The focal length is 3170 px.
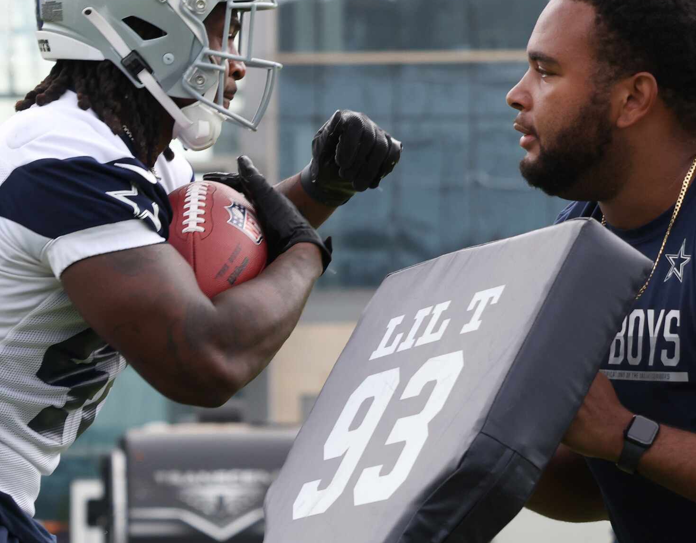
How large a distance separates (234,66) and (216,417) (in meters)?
37.5

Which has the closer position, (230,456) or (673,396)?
(673,396)

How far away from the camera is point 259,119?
23.1 feet

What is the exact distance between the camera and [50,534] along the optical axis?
651 centimetres

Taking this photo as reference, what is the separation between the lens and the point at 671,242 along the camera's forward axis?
624 centimetres

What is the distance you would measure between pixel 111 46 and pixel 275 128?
5765 centimetres

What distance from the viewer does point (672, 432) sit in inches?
227

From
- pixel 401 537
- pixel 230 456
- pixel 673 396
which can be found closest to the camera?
pixel 401 537

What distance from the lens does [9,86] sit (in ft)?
214

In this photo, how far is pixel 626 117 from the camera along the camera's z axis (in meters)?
6.46

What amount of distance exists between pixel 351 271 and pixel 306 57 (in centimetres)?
462

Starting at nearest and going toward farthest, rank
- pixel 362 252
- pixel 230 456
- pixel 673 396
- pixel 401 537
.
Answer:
pixel 401 537 < pixel 673 396 < pixel 230 456 < pixel 362 252

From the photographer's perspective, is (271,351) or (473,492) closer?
(473,492)

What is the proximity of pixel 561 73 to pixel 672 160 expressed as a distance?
0.29 meters

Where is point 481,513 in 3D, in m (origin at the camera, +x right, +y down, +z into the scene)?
(0.22, 0.40, 5.30)

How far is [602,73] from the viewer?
6.44m

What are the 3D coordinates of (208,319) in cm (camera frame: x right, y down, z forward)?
(-27, 9, 617)

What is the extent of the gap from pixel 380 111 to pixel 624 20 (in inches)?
2315

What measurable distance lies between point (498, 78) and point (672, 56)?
58.4 m

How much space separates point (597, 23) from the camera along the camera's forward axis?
6464 mm

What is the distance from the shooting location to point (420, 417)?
5786 mm

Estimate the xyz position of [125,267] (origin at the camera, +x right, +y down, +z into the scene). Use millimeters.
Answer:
(-426, -7, 6072)

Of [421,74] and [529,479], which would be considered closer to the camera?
[529,479]
